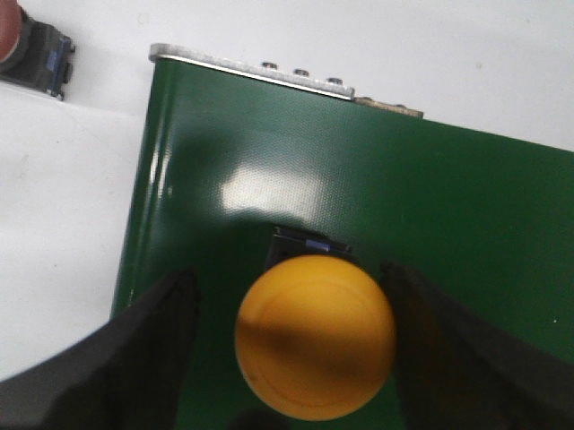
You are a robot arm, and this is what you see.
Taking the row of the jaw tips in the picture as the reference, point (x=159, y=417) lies below it.
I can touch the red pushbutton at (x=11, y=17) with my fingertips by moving 9 centimetres to the left, 8 centimetres up and 7 centimetres forward.
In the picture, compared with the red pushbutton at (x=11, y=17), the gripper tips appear lower.
